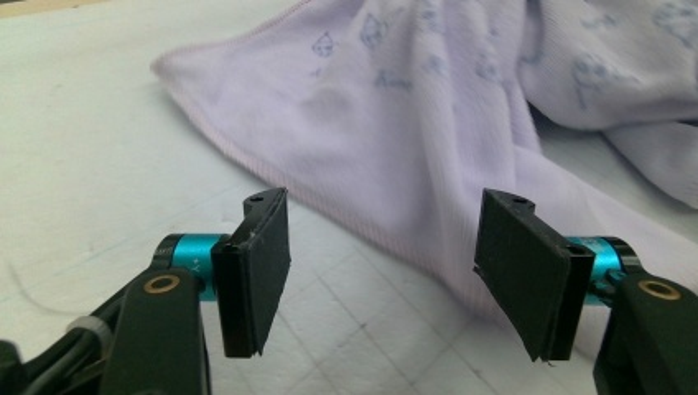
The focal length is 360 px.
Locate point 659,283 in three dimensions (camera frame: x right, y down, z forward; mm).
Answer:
(56, 16, 64)

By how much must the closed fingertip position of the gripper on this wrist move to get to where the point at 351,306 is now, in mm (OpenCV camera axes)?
(-9, 32, 15)

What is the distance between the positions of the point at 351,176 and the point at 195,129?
85 mm

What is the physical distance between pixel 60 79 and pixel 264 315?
0.657ft

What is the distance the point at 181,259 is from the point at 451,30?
0.136 m

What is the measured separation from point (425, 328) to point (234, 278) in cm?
8.2

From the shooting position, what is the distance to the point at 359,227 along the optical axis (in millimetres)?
150

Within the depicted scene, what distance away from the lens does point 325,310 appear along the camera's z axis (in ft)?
0.414

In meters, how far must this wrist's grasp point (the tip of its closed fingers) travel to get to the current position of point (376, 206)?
0.034

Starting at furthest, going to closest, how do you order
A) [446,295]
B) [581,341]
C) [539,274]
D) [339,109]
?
[339,109]
[446,295]
[581,341]
[539,274]

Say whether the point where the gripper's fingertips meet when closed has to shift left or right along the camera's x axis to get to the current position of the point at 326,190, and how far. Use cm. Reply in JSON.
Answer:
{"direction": "left", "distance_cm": 1.9}

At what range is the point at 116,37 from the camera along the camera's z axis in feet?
0.739

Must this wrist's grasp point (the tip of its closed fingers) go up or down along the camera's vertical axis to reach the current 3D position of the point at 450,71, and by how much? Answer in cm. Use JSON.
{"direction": "up", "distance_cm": 5.6}

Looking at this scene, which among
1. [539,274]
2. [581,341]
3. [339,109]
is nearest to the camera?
[539,274]

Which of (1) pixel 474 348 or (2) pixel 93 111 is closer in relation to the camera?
(1) pixel 474 348

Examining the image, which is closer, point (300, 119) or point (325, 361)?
point (325, 361)

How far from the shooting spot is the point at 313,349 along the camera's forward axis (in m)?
0.117

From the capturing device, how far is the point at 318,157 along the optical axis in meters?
0.162

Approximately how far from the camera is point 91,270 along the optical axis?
12.5 centimetres

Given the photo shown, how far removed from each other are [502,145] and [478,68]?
35 millimetres

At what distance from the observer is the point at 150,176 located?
0.510 feet

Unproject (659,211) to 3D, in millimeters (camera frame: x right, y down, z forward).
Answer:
(157, 7, 180)

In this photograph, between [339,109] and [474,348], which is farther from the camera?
[339,109]

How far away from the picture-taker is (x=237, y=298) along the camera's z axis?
0.227ft

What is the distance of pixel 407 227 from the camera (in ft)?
0.470

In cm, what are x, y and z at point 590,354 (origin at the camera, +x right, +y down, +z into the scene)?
(7.4, 4.8, 10.9)

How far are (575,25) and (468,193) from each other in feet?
0.417
